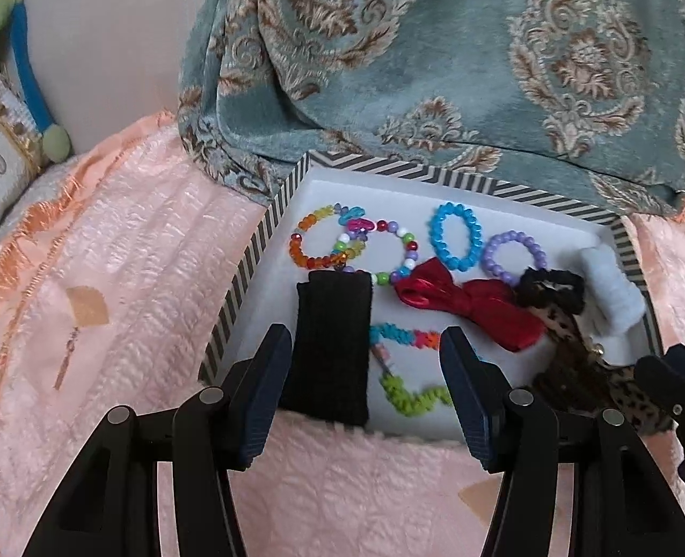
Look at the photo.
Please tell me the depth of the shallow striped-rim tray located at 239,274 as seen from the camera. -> 8.6 in
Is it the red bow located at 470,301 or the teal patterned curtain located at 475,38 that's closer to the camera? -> the red bow
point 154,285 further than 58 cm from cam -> nope
